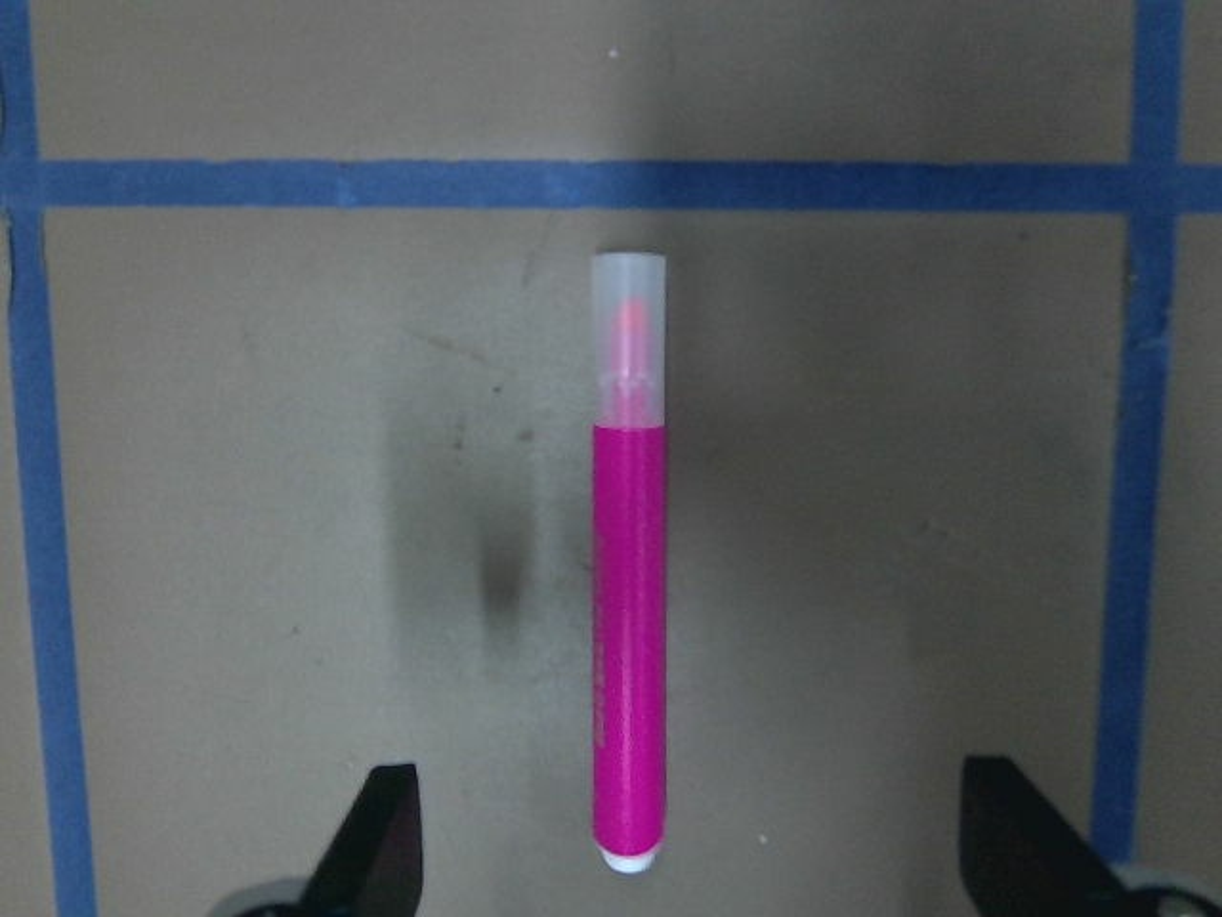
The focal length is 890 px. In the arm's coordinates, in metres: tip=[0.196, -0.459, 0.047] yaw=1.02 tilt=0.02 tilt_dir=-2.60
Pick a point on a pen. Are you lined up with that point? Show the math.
Pen: pixel (631, 612)
Where the gripper would land: (676, 700)
Gap right in the picture ≈ -0.010 m
Gap up in the picture ≈ 0.026 m
Picture right, in the arm's axes = (cos(yaw), sin(yaw)) = (cos(1.02), sin(1.02)) = (0.523, 0.852)
Picture up, in the arm's axes = (-sin(yaw), cos(yaw)) = (-0.852, 0.523)
Move = gap right · picture right + gap up · picture up = -0.010 · (0.523, 0.852) + 0.026 · (-0.852, 0.523) = (-0.027, 0.005) m
New position = tip + move = (0.196, -0.459) + (-0.027, 0.005) = (0.169, -0.454) m
Distance to move = √((-0.027)² + 0.005²) = 0.027 m
Lined up (within 0.02 m)? 0.027 ≥ 0.02, so no
